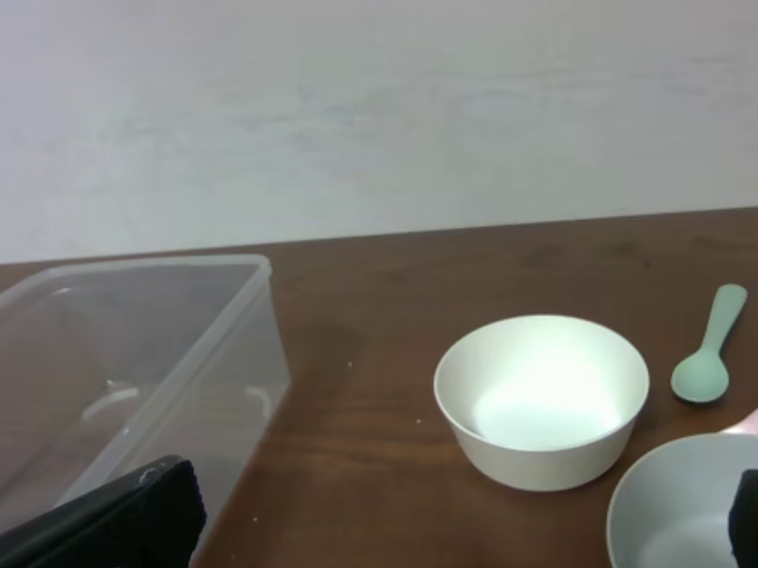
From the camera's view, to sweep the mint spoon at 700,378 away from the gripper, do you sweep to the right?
Yes.
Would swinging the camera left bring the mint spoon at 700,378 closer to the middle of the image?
No.
